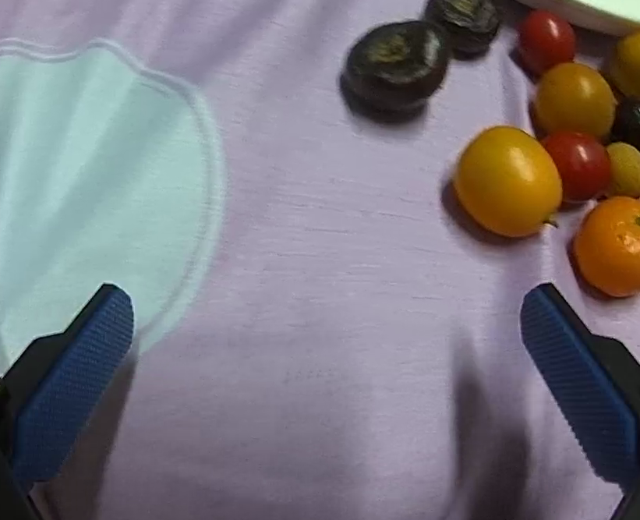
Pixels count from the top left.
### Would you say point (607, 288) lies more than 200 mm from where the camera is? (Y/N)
N

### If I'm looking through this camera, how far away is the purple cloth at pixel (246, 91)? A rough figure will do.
181 mm

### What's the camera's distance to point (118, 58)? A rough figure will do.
186 mm

